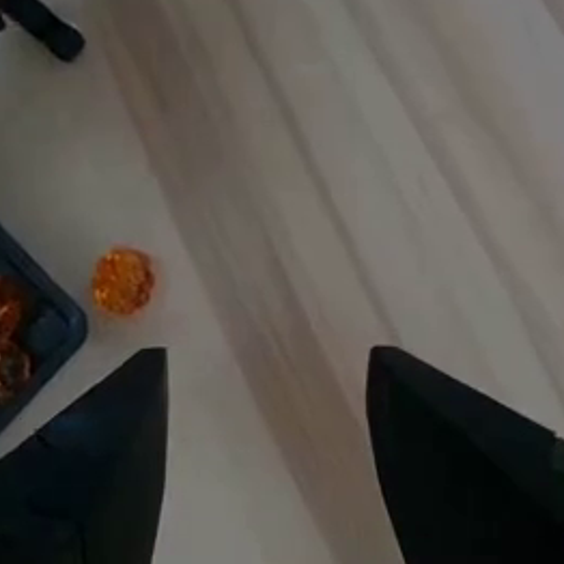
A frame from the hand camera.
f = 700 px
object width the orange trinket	2.1 centimetres
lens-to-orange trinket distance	23.6 centimetres
